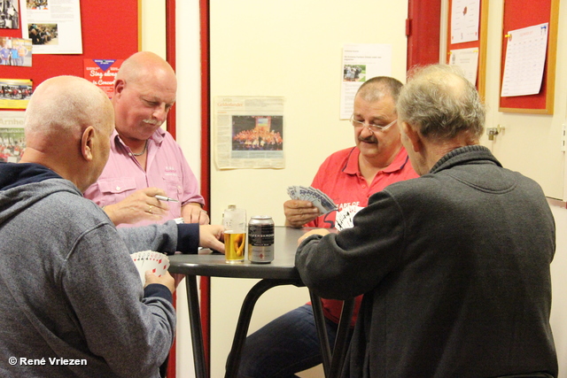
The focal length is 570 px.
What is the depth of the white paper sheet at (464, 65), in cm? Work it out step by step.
Edges: (474, 47), (474, 85)
Actual span ≈ 20.6 cm
Span in the image = 85 − 47 = 38 px
Depth = focal length × actual span ÷ span in the image = 570 × 20.6 ÷ 38 = 309.0 cm
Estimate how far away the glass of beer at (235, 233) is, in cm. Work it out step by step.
Edges: (234, 204), (234, 262)
Actual span ≈ 17.9 cm
Span in the image = 262 − 204 = 58 px
Depth = focal length × actual span ÷ span in the image = 570 × 17.9 ÷ 58 = 175.9 cm
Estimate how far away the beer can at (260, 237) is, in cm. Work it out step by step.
Edges: (260, 216), (260, 263)
Actual span ≈ 14.3 cm
Span in the image = 263 − 216 = 47 px
Depth = focal length × actual span ÷ span in the image = 570 × 14.3 ÷ 47 = 173.4 cm
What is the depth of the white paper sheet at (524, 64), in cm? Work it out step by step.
Edges: (528, 26), (521, 95)
Actual span ≈ 30.4 cm
Span in the image = √((528 − 521)² + (95 − 26)²) = 69 px
Depth = focal length × actual span ÷ span in the image = 570 × 30.4 ÷ 69 = 251.1 cm
